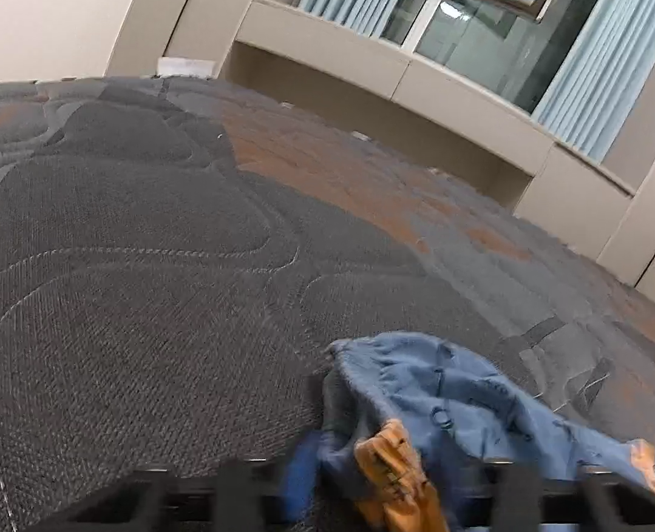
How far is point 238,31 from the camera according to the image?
1.693m

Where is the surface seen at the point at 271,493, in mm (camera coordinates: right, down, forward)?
(-13, 46, 85)

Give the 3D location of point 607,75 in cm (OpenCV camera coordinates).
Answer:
(139.8, -106.4, 190.1)

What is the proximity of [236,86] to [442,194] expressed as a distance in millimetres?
678

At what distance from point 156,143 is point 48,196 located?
21.3 cm

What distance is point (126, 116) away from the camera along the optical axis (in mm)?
516

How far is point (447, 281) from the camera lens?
0.434 m

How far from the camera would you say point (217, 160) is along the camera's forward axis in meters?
0.489

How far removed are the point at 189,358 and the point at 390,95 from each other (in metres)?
1.715

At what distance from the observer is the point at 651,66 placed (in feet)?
5.995

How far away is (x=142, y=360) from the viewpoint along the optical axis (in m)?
0.174

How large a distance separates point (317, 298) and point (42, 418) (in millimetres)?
193

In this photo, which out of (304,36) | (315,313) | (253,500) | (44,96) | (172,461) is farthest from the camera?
(304,36)

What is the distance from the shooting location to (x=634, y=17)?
175.6cm

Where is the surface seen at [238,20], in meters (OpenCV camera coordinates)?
(-0.389, -1.020, 1.664)

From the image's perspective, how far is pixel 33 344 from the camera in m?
0.155

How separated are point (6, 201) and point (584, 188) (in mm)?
1989

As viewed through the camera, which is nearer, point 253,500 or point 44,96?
point 253,500

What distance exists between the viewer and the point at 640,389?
0.426 metres

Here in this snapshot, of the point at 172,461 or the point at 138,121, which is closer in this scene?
the point at 172,461

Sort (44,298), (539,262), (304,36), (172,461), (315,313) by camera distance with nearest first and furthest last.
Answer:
(172,461)
(44,298)
(315,313)
(539,262)
(304,36)

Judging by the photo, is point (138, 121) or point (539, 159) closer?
point (138, 121)

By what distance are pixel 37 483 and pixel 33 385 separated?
4.3 centimetres
